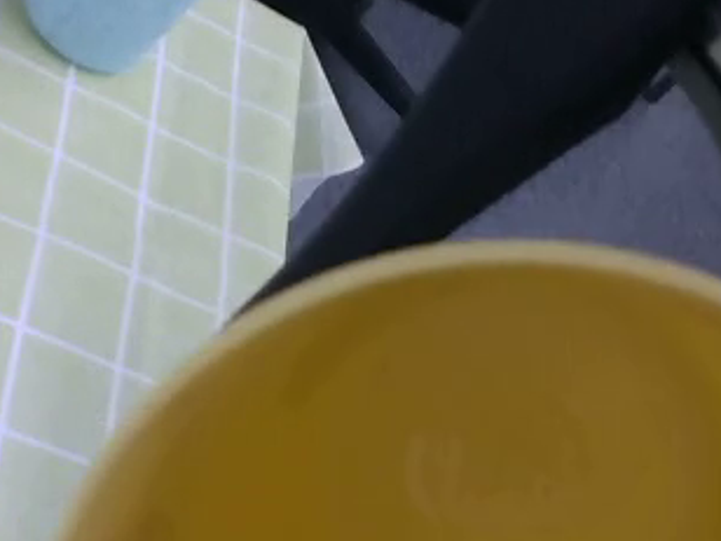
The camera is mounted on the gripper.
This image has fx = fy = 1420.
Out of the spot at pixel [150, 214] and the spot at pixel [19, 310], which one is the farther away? The spot at pixel [150, 214].
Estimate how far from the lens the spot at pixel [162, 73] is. ~0.86 metres.
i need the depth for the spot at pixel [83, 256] ~0.70 metres.
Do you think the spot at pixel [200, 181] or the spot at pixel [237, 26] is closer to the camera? The spot at pixel [200, 181].
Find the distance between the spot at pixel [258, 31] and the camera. ~0.97 metres.
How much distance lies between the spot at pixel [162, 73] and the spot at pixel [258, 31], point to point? ~0.13 metres.
